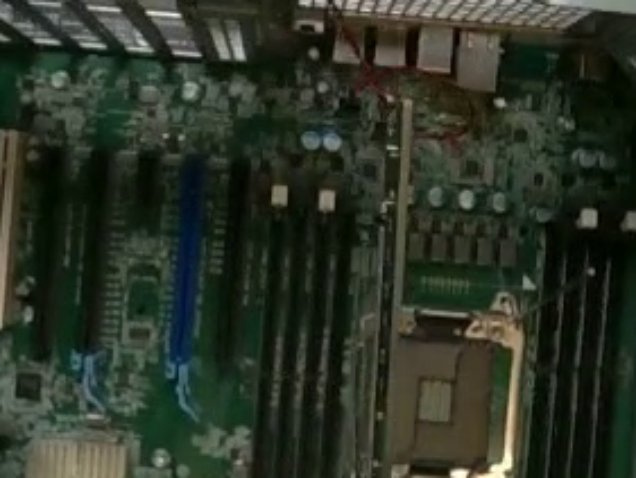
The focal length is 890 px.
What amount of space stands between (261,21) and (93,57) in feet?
0.398

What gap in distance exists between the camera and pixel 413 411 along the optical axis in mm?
406

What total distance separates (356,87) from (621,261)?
5.68 inches

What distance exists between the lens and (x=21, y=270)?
0.397 meters

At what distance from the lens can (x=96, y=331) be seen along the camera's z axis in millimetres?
396

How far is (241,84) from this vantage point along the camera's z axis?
401 millimetres

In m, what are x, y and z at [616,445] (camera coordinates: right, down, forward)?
(0.136, 0.094, 0.411)

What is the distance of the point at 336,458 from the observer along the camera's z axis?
0.405 m

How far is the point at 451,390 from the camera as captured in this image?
40.8cm

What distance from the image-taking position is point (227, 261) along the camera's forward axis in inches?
15.70

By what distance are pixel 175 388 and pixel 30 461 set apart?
70 millimetres

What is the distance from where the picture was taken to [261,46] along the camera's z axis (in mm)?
352

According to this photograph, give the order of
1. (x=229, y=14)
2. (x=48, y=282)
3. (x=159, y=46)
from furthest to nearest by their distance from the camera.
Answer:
(x=48, y=282), (x=159, y=46), (x=229, y=14)

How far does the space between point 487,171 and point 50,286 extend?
0.203m

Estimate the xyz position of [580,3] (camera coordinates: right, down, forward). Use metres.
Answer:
(0.080, -0.071, 0.269)

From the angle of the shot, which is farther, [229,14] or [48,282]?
[48,282]

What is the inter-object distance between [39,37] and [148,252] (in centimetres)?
10.4

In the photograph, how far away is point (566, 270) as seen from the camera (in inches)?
16.04

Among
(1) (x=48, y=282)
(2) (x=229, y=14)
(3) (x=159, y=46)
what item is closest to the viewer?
(2) (x=229, y=14)

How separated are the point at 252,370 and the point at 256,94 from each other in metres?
0.125

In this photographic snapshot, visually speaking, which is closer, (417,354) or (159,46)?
(159,46)

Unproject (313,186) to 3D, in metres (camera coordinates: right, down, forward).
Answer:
(-0.002, -0.024, 0.402)
